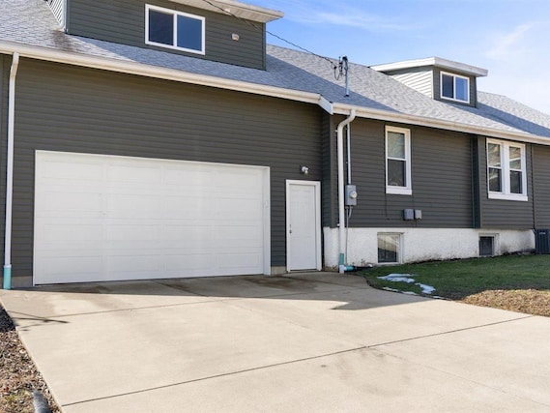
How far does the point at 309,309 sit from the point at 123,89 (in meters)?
5.34

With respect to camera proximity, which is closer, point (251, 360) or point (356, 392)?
point (356, 392)

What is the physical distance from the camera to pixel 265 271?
1029 cm

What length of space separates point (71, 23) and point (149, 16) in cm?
165

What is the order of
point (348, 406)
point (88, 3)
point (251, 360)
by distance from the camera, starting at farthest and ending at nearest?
point (88, 3), point (251, 360), point (348, 406)

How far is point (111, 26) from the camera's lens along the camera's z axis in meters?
9.93

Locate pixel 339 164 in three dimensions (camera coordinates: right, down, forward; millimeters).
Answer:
(1472, -943, 10935)

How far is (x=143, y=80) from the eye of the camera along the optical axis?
29.6 ft

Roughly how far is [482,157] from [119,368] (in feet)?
39.7

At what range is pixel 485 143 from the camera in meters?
13.5

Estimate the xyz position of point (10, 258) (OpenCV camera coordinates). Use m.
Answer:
(-4.19, 0.83, 7.72)

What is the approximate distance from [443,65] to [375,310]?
10799 mm

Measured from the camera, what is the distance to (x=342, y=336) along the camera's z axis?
16.3 feet

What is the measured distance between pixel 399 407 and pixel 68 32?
927 cm

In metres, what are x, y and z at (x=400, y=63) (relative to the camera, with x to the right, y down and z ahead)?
(4.10, -4.66, 15.66)

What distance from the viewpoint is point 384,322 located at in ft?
18.5

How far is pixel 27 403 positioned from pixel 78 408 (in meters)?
0.44

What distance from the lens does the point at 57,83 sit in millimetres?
8284

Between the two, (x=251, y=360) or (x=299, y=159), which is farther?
(x=299, y=159)

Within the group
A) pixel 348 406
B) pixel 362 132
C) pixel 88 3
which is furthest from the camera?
pixel 362 132

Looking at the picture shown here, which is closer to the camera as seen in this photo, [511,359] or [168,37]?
[511,359]

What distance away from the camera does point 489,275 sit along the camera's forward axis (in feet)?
29.8

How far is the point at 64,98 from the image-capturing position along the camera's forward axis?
27.4 feet
